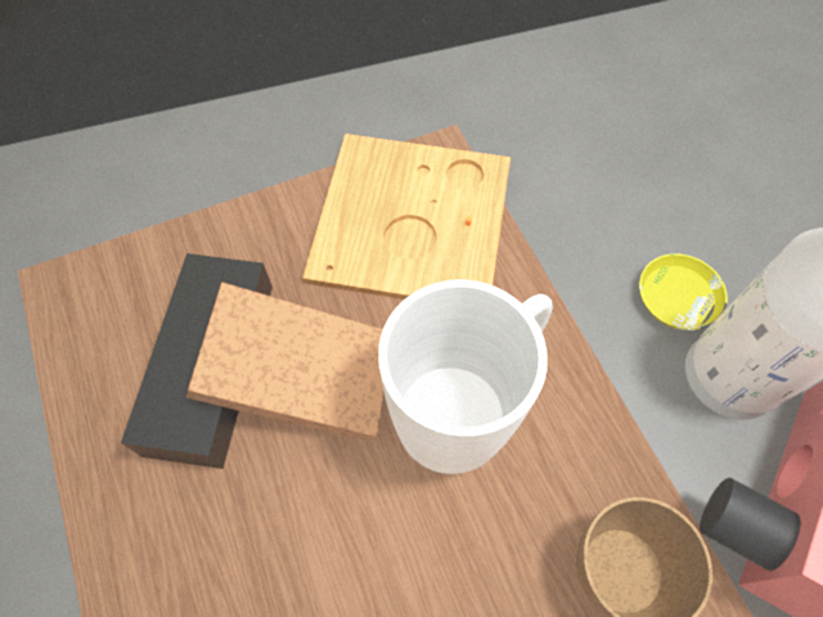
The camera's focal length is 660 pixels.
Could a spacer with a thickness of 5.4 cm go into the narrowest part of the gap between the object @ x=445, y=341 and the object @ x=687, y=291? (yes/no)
Yes.
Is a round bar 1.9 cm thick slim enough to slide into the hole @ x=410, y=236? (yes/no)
Yes.
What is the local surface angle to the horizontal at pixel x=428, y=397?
~0°.
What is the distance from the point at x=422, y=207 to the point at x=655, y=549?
~28.3 cm.
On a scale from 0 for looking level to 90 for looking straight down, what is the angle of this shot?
~63°.
